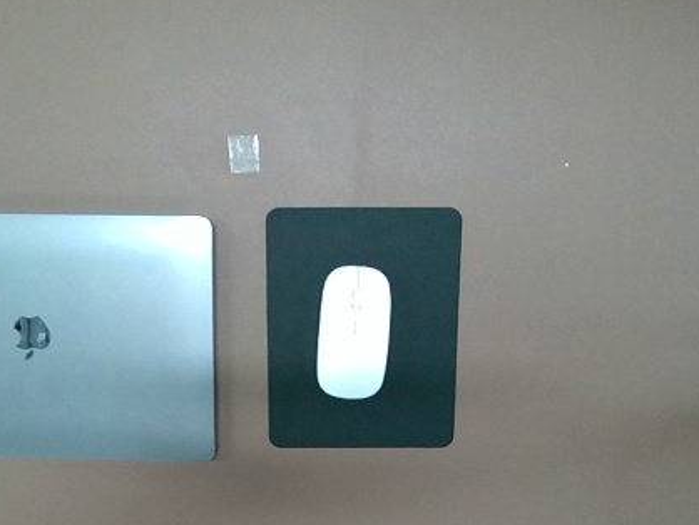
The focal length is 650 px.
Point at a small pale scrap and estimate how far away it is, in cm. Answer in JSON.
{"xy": [244, 158], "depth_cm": 53.0}
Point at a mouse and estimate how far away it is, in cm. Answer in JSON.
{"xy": [357, 295], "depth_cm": 54.9}
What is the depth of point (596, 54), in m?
0.512
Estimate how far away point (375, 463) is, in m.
0.580
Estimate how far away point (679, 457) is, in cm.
57.6
